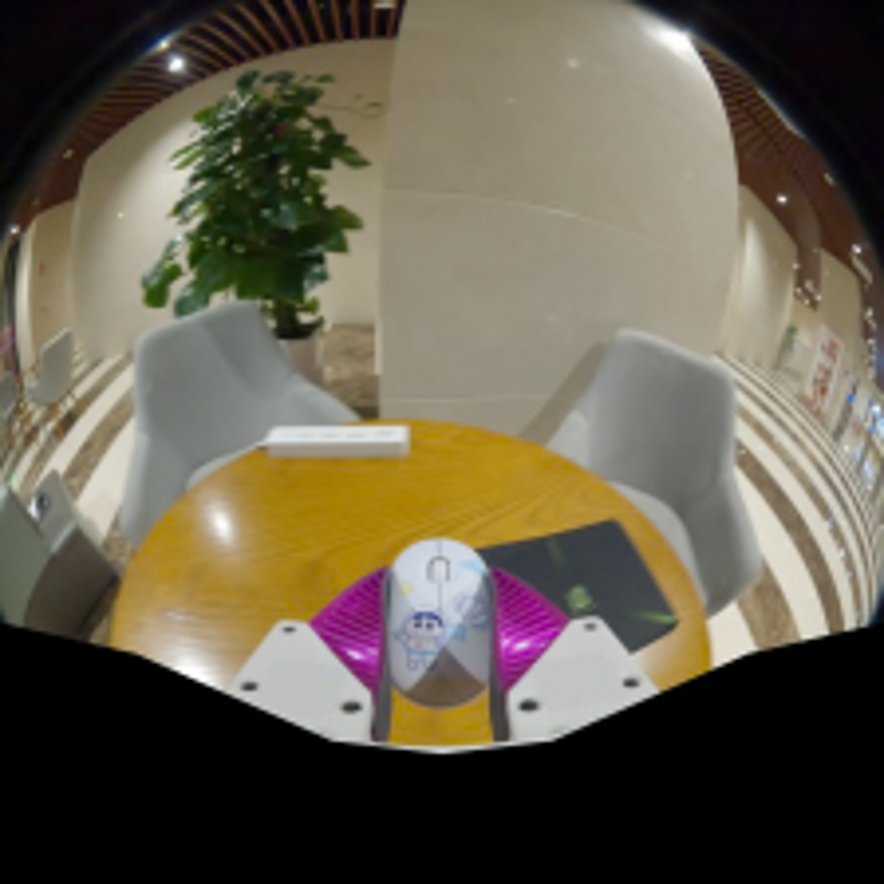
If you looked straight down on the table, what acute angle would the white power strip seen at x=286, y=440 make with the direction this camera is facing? 83°
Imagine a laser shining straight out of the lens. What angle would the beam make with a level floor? 38°
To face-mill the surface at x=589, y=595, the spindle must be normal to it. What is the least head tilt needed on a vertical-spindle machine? 0°
